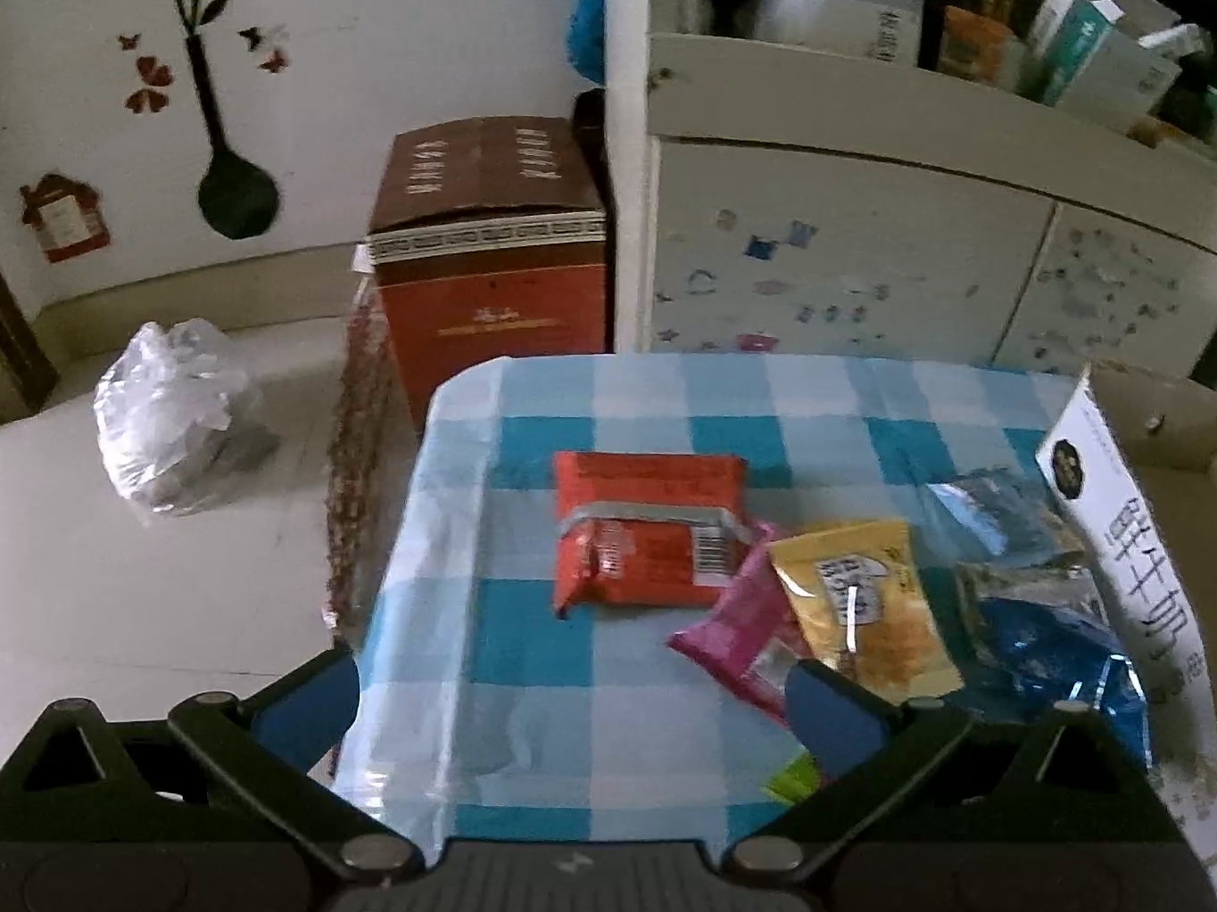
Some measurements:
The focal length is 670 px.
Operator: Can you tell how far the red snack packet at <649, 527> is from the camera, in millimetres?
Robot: The red snack packet at <649, 527> sits about 302 millimetres away.
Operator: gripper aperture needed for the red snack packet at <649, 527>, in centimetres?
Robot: Around 8.8 centimetres across.
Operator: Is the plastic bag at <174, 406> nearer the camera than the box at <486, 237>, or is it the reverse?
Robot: The nearer one is the box.
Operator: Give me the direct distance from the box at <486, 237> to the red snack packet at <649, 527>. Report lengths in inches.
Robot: 13.8 inches
